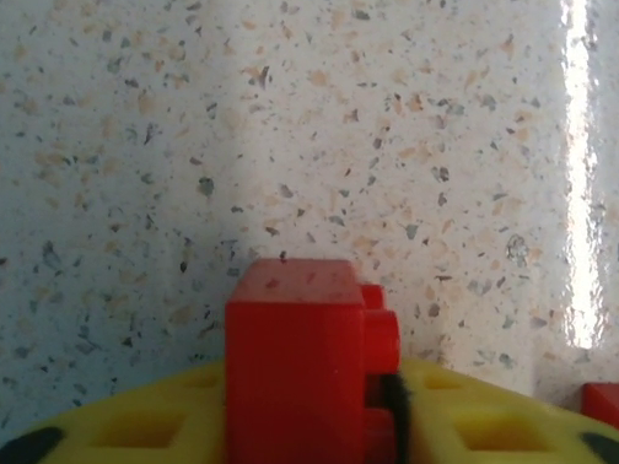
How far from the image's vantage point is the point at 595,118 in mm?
88

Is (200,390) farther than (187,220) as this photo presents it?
No

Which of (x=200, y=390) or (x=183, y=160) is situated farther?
(x=183, y=160)

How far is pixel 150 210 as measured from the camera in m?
0.10

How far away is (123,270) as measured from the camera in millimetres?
100

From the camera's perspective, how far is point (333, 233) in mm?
95

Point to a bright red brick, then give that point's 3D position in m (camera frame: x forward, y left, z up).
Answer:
(292,367), at (0.065, 0.002, -0.018)

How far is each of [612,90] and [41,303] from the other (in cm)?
12.2

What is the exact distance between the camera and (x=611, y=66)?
8.6 cm

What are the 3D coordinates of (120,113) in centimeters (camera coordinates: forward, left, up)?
(9.5, 3.8, 2.4)

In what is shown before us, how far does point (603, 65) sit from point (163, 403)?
0.315ft

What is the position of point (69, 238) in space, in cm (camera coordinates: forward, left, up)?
(10.0, 5.0, -0.1)

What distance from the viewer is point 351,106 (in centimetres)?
9.1

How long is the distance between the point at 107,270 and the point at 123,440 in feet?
0.13

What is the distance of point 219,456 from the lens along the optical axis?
0.06 meters

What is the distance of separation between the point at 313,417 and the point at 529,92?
69 mm

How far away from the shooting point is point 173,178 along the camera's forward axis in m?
0.10
